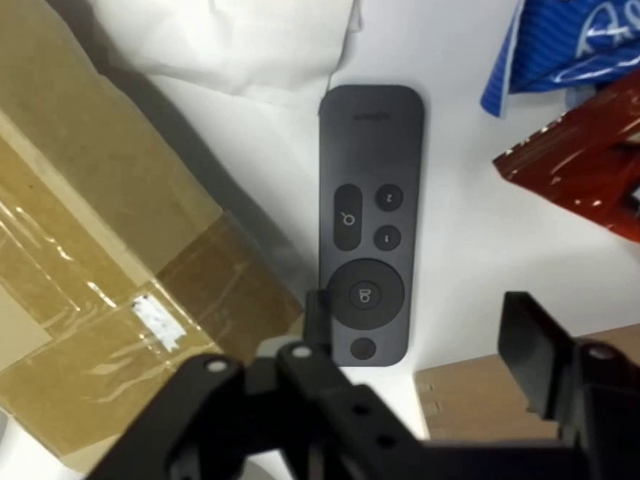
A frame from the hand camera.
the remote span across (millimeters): 46
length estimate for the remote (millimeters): 139
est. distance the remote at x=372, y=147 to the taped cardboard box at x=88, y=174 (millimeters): 120
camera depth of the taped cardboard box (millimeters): 178
